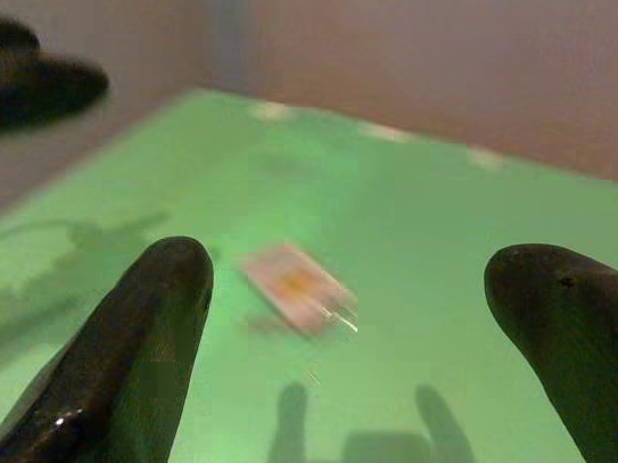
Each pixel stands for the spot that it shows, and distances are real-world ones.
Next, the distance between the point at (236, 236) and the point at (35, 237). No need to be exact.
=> 6 inches
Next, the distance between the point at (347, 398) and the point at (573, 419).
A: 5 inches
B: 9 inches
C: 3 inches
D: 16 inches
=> B
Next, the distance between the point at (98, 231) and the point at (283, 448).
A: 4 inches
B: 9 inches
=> B
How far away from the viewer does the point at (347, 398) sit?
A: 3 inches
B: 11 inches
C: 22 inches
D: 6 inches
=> B
